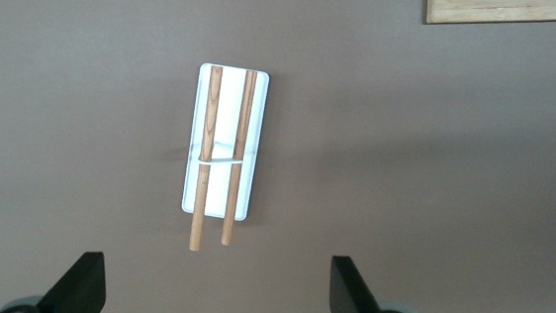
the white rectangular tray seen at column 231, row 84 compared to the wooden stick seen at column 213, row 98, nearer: the wooden stick
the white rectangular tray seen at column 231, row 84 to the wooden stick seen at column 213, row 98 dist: 10 cm
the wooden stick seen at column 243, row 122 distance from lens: 50 cm
